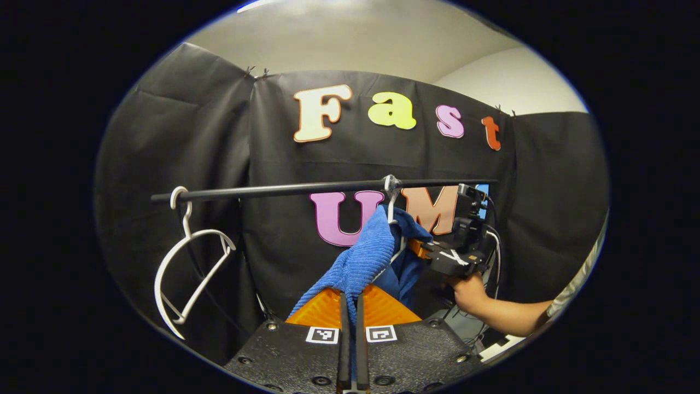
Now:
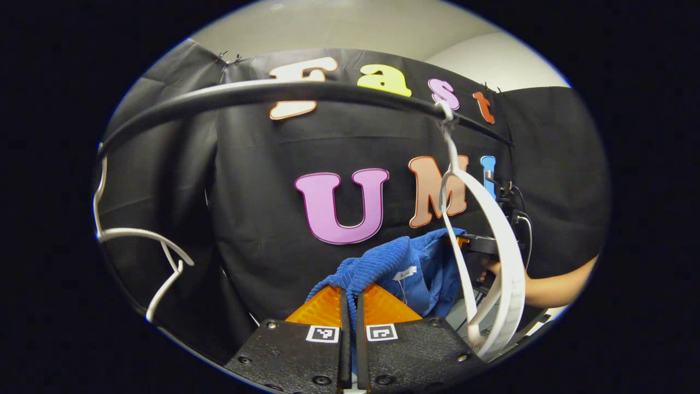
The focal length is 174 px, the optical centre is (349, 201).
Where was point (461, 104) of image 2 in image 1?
[466, 132]
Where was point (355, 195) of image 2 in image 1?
[356, 210]
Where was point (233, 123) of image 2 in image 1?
[263, 139]
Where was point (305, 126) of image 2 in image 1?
[322, 150]
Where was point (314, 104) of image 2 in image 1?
[329, 131]
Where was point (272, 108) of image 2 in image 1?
[295, 131]
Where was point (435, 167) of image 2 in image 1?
[426, 193]
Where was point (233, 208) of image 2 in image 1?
[260, 209]
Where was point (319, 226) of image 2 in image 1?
[325, 230]
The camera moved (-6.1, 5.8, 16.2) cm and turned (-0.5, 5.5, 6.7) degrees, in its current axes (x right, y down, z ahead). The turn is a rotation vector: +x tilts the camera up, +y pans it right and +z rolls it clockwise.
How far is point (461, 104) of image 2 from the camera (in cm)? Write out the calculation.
Same point in image 1: (466, 132)
Lens distortion: too large to triangulate
Depth by eye ≈ 65.3 cm
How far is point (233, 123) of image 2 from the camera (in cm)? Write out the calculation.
Same point in image 1: (263, 139)
Lens distortion: too large to triangulate
Depth by eye ≈ 45.4 cm
